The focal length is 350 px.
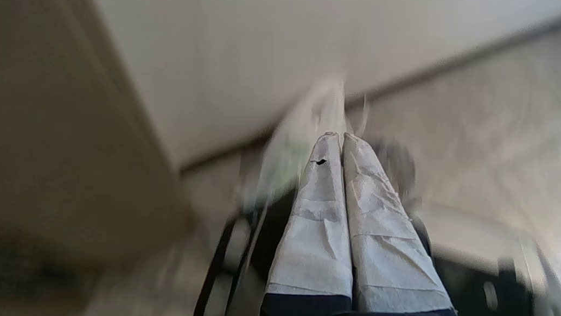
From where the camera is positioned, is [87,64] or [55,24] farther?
[87,64]

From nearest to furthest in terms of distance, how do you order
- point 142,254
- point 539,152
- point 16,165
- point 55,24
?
1. point 55,24
2. point 16,165
3. point 142,254
4. point 539,152

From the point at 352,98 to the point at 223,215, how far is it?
502 millimetres

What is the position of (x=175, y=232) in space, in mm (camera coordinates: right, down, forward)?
(-223, 160, 772)

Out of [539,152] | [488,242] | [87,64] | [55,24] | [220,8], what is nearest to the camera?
[55,24]

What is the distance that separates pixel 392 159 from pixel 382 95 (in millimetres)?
267

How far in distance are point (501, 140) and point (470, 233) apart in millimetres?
332

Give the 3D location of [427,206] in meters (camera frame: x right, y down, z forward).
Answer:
(0.394, 0.129, 0.921)

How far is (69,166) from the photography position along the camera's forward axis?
1.250 ft

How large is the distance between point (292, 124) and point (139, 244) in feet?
1.276

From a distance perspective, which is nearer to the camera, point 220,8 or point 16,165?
point 16,165

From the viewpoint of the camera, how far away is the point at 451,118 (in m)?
1.047

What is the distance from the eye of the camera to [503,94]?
110.6cm

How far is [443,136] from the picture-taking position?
1.018 m

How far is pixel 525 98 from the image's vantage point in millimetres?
1109

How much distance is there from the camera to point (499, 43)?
47.17 inches

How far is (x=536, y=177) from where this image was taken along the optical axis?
0.989 meters

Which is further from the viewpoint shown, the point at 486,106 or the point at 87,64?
the point at 486,106

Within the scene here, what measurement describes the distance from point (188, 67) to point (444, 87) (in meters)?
0.840

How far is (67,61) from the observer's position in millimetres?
271

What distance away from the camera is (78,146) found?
36.1 cm

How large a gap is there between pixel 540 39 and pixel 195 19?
4.300ft

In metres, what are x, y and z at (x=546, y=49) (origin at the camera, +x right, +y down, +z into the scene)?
(0.962, -0.395, 1.212)
